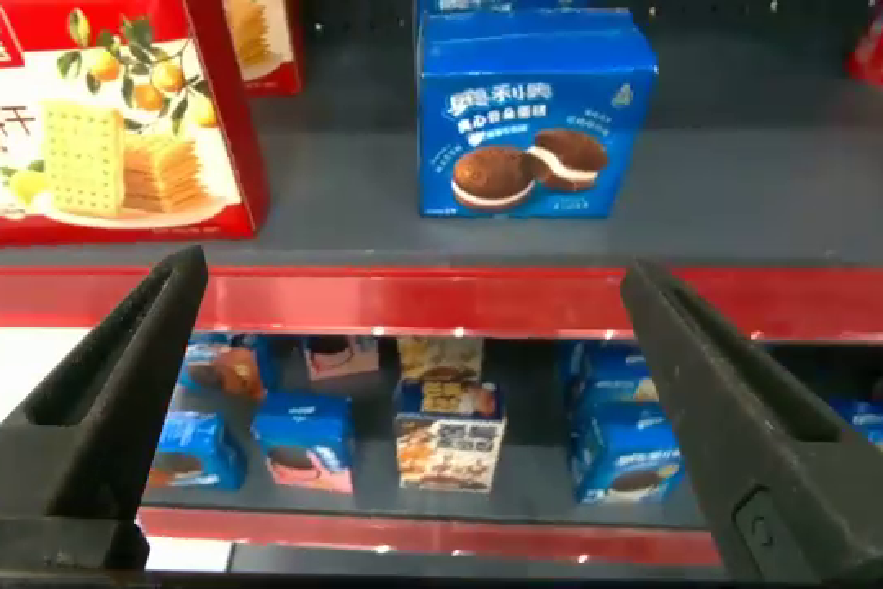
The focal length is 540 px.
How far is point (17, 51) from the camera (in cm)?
24.0
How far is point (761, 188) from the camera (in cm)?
32.6
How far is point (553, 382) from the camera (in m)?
0.72
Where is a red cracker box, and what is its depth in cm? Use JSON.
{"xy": [257, 40], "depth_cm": 40.7}
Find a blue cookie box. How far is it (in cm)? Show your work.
Location: (528, 71)
Opposite edges: (419, 113), (645, 113)
Apparent size = 645 - 419 = 226 px
Physical size ~ 11.3 cm
Distance = focal length * physical size / apparent size = 540 * 11.3 / 226 = 27.0 cm
